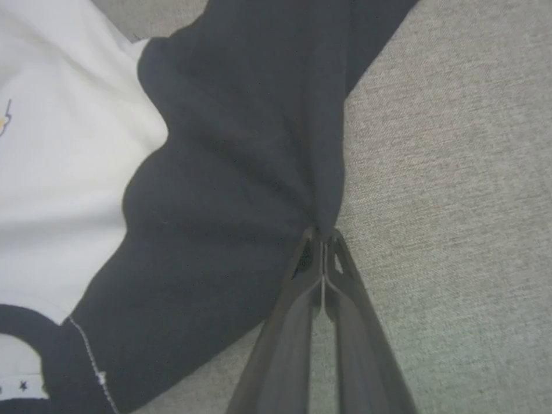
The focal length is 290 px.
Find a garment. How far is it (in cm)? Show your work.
Pixel: (161, 173)
Edges: (176, 32), (176, 381)
Size in the image = 381 - 32 = 349 px
Real size ~ 16.4 cm
Depth = focal length * real size / size in the image = 290 * 16.4 / 349 = 13.6 cm
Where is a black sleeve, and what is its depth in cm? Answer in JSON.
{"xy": [248, 79], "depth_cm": 13.6}
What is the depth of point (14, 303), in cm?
12.6
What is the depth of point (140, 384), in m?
0.12
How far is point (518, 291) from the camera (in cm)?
11.7
